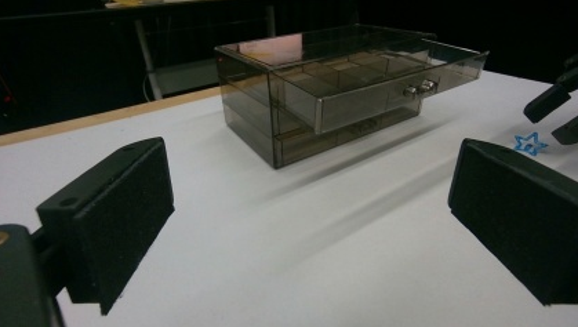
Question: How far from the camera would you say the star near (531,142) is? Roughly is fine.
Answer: 348 mm

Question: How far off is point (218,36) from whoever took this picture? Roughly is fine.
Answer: 1878 mm

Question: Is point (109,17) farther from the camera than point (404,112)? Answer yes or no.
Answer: yes

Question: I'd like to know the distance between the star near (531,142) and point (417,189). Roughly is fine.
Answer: 181 mm

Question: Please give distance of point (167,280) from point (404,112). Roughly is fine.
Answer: 340 mm

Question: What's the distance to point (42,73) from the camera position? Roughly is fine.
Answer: 1528 mm

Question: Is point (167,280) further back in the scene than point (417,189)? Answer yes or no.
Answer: no

